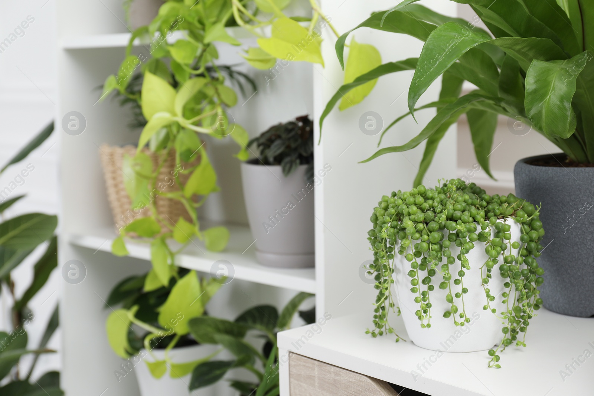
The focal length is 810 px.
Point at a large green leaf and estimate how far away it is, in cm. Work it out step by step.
Location: (434, 124)
Opposite edges: (361, 162), (480, 94)
Size in pixels = √((480 − 361)² + (162 − 94)²) = 137 px
Real size ≈ 14.8 cm
Depth = focal length × real size / size in pixels = 810 × 14.8 / 137 = 87.5 cm
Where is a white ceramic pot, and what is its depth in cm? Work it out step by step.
Location: (472, 304)
Opposite edges: (410, 339), (519, 234)
Size in pixels = √((519 − 410)² + (339 − 234)²) = 151 px
Real size ≈ 15.9 cm
Depth = focal length × real size / size in pixels = 810 × 15.9 / 151 = 85.3 cm
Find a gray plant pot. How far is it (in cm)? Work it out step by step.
Location: (279, 215)
Opposite edges: (265, 165), (294, 267)
Size in pixels = √((294 − 265)² + (267 − 165)²) = 106 px
Real size ≈ 15.0 cm
Depth = focal length × real size / size in pixels = 810 × 15.0 / 106 = 114.6 cm
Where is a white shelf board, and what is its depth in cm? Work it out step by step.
Location: (208, 259)
Opposite edges: (71, 235), (315, 277)
Size in pixels = √((315 − 71)² + (277 − 235)²) = 248 px
Real size ≈ 37.5 cm
Depth = focal length × real size / size in pixels = 810 × 37.5 / 248 = 122.5 cm
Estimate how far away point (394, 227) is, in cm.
84.6
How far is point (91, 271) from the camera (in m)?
1.422
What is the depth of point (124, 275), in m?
1.501
